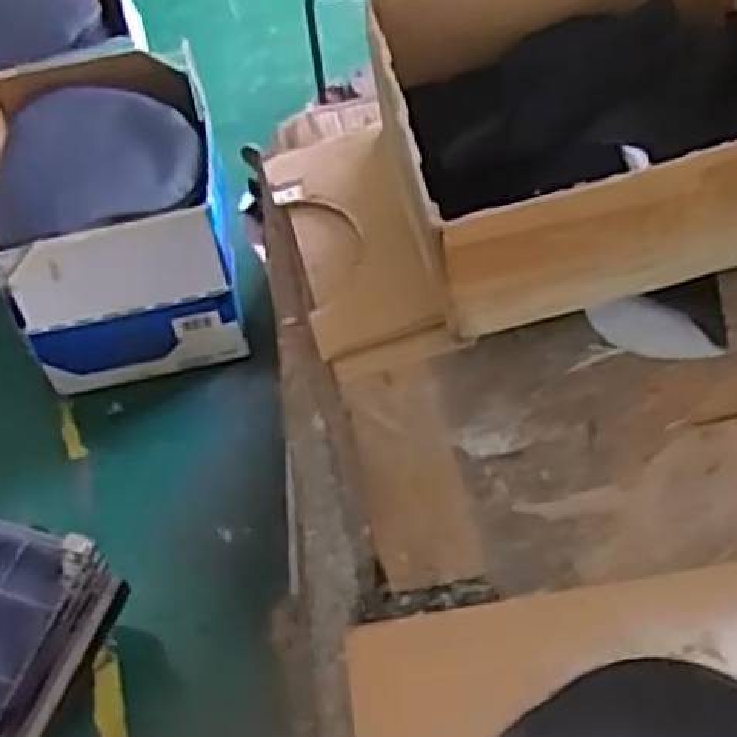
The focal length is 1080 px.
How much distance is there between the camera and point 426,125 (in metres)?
0.92

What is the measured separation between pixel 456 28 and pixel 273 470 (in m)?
0.90

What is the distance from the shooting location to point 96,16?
2075 millimetres

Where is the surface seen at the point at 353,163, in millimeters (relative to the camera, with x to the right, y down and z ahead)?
(-14, -187, 1007)

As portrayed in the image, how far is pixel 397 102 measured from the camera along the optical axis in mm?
848

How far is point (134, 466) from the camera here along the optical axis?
5.968 feet

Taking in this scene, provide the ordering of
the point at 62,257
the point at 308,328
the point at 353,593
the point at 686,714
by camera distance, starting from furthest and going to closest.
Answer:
the point at 62,257 > the point at 308,328 > the point at 353,593 > the point at 686,714

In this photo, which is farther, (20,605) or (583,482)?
(20,605)

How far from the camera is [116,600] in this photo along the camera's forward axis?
149.6cm

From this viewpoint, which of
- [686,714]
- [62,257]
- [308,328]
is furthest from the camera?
[62,257]

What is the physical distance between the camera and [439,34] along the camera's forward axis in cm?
99.0

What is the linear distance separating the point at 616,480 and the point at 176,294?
3.624 feet

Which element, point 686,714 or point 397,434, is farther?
point 397,434

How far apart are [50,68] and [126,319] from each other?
481 millimetres

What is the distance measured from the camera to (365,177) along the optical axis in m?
0.98

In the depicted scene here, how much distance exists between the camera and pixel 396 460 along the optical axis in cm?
84.4

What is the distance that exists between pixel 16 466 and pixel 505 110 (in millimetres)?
1270

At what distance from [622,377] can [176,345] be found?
116.3 cm

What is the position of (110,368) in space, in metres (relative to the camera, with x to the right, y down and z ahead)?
(-0.446, 0.001, 1.884)

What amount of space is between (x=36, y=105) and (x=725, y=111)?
1.40m

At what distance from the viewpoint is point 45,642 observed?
4.701 feet

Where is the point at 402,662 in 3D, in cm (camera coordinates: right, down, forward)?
(2.3, 20.3, 73.9)

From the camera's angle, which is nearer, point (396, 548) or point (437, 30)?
point (396, 548)
